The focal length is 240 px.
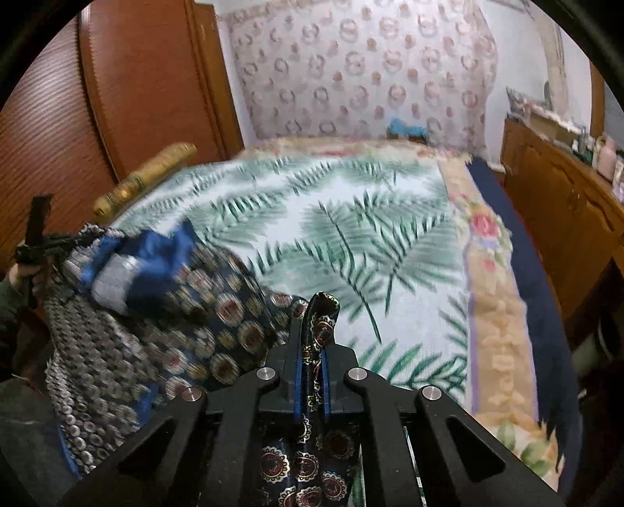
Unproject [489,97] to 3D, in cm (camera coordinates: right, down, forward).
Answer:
(136.6, -133.2, 123.0)

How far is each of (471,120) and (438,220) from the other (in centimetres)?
190.7

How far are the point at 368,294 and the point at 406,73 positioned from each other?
1982 millimetres

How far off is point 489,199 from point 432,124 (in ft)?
3.90

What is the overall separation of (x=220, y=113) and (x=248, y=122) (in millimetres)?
625

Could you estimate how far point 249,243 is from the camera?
0.30 metres

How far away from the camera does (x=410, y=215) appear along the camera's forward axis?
0.998ft

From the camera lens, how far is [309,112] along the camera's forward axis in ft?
5.85

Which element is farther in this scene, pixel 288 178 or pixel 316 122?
pixel 316 122

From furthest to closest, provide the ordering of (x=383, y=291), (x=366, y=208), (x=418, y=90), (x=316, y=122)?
(x=316, y=122), (x=418, y=90), (x=366, y=208), (x=383, y=291)

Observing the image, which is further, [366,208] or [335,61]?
[335,61]

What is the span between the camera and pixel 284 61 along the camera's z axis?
1.50m

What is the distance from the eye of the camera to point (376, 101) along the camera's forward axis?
158.0cm

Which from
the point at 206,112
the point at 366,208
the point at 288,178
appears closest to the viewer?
the point at 366,208

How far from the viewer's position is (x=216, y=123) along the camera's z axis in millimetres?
1293

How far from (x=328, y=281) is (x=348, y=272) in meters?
0.02

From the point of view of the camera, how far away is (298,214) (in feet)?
1.11

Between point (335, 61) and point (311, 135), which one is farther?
point (311, 135)

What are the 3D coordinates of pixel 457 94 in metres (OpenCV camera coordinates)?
(1.093, -1.332, 1.327)

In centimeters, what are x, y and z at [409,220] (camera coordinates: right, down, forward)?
(11.9, -6.0, 29.6)

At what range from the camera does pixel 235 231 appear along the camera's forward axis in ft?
1.08

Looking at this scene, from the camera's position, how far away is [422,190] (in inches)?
14.02
